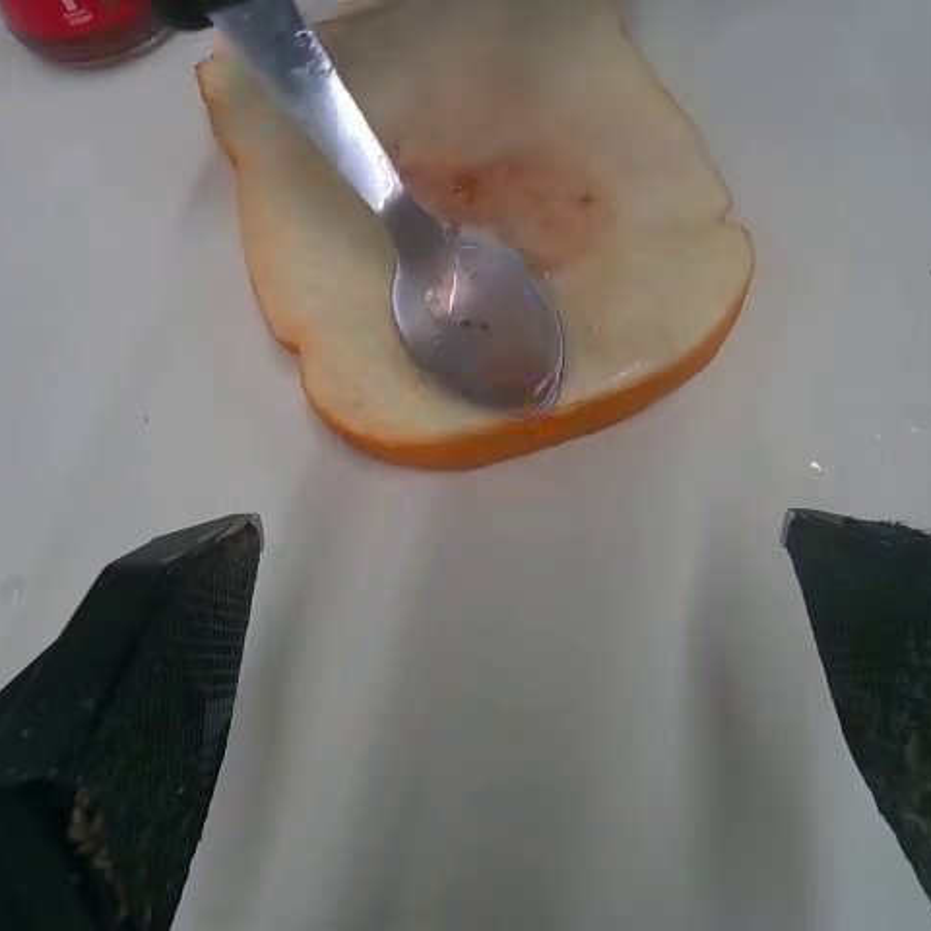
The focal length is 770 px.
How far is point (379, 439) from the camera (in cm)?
14.5
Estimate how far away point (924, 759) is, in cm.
7.2
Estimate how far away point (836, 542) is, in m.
0.091
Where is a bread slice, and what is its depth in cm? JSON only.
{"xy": [524, 121], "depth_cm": 17.5}
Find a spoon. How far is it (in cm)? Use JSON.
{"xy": [476, 328], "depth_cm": 14.8}
